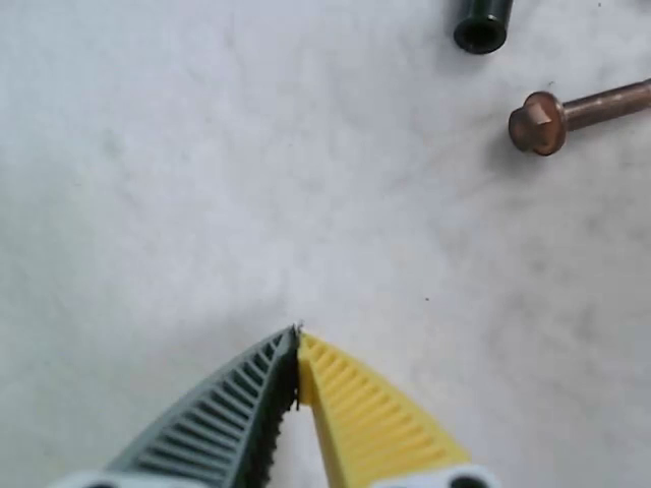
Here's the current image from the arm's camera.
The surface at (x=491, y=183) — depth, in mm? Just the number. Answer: 156
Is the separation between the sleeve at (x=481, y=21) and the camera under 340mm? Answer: yes
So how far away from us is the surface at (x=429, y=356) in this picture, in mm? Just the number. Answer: 143
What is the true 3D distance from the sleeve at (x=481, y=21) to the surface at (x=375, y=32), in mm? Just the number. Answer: 38
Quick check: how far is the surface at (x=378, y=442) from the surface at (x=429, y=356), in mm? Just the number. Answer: 58
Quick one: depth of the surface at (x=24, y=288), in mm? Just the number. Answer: 153
